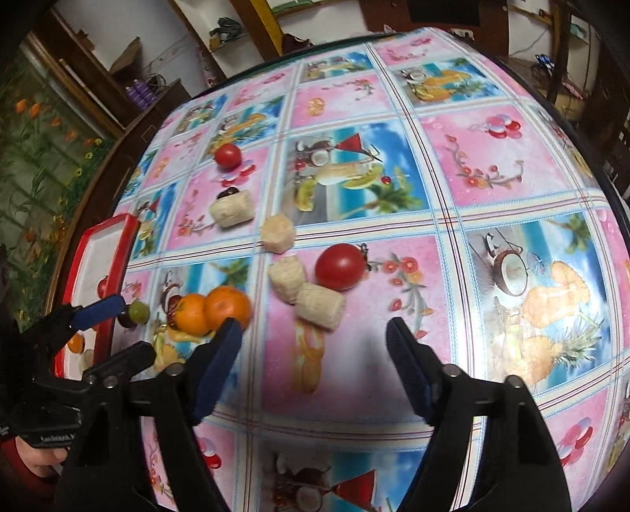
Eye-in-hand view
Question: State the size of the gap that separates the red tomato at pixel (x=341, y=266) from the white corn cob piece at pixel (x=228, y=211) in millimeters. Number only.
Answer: 89

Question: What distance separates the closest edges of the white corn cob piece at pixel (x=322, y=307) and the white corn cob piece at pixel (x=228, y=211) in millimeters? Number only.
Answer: 94

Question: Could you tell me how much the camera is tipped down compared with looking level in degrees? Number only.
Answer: 59

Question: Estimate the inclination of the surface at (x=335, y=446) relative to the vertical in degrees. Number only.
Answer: 90

